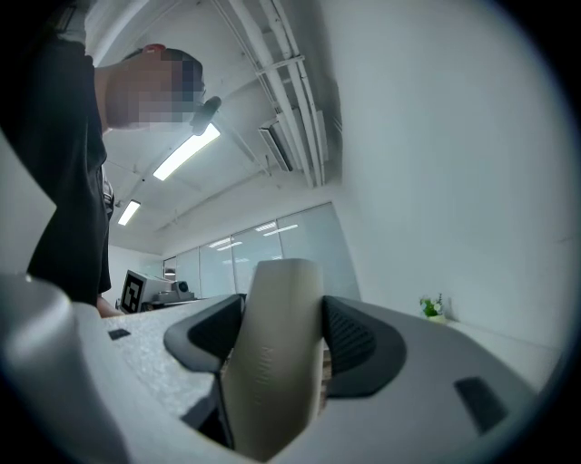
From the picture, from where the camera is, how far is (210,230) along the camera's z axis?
10.818 feet

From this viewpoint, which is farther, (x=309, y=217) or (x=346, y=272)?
(x=309, y=217)

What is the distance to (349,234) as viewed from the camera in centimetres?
226.0

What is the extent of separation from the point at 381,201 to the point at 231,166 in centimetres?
286.0

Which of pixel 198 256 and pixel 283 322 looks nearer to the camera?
pixel 283 322

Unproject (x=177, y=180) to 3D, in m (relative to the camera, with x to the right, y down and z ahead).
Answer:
(-2.533, -1.158, 2.524)

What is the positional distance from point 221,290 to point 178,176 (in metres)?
2.770

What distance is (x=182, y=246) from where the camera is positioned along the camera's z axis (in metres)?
3.510

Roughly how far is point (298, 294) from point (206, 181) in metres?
3.635

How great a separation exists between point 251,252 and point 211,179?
1956 mm

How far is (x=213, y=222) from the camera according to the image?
10.892ft

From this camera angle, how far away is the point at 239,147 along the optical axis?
2177 millimetres

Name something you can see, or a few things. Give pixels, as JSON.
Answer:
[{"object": "small plant", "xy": [431, 308]}]

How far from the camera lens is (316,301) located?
0.088 meters

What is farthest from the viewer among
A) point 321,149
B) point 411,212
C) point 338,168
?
point 338,168

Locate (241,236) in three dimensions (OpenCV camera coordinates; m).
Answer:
(-1.078, 0.106, 3.012)

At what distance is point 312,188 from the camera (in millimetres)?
2706

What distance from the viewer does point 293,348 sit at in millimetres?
70
